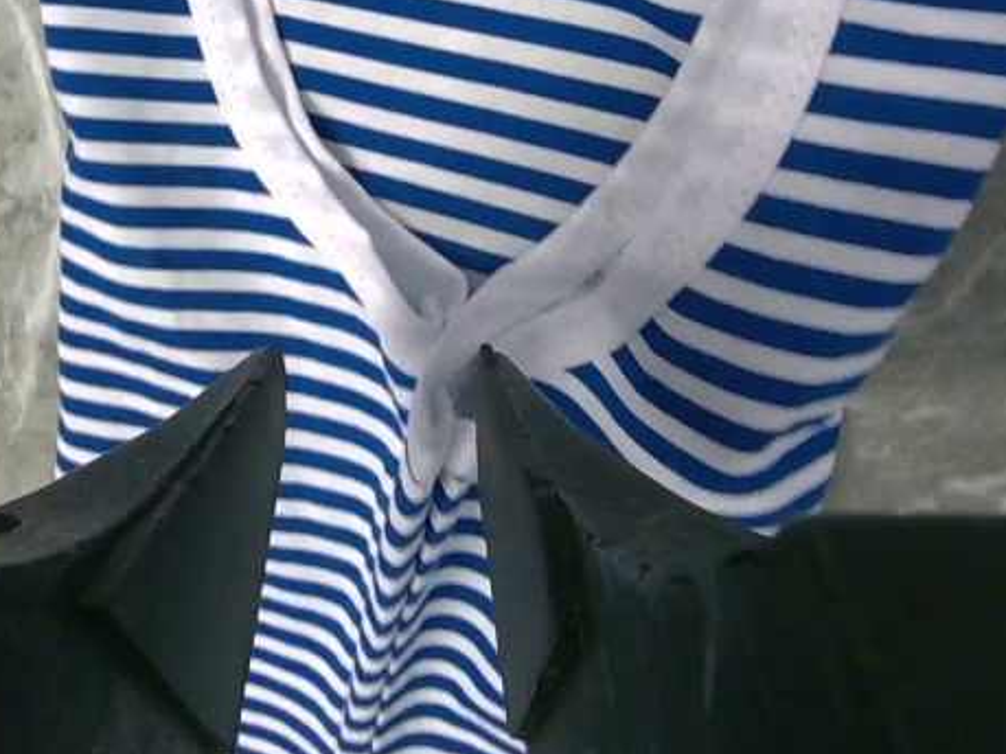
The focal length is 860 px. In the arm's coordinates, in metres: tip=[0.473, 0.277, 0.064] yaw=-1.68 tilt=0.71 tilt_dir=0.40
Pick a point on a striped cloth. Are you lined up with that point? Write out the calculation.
Striped cloth: at (616, 62)
Where the gripper would land if lowered vertically: (443, 316)
Offset right in the image ≈ 0.032 m
Offset up in the image ≈ 0.051 m
Image right, in the arm's axes = (cos(yaw), sin(yaw)) = (cos(-1.68), sin(-1.68)) = (-0.109, -0.994)
Image up, in the arm's axes = (-sin(yaw), cos(yaw)) = (0.994, -0.109)
Move = offset right * image right + offset up * image up = 0.032 * (-0.109, -0.994) + 0.051 * (0.994, -0.109) = (0.047, -0.037) m
Goal = tip + move = (0.473, 0.277) + (0.047, -0.037) = (0.520, 0.240) m
Distance to move = sqrt(0.047^2 + (-0.037)^2) = 0.060 m
Lined up (within 0.02 m)? 0.060 >= 0.02, so no
